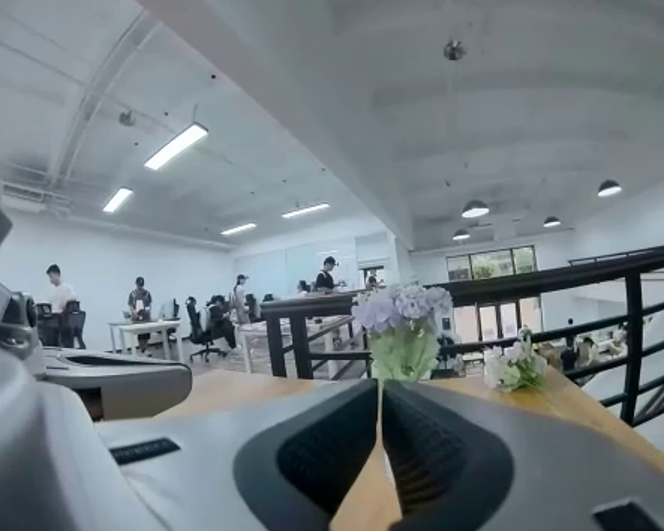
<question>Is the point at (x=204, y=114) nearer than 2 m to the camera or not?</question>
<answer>no</answer>
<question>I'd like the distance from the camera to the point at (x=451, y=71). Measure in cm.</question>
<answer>That's 199.9 cm.</answer>
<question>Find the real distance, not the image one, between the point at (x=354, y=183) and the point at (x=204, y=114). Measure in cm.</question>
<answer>244.2 cm or so.</answer>
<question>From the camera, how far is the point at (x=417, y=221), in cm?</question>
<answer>553.2 cm.</answer>
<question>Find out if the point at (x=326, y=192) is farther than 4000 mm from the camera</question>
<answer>yes</answer>
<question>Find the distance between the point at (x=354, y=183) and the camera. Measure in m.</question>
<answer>Around 2.358 m.</answer>
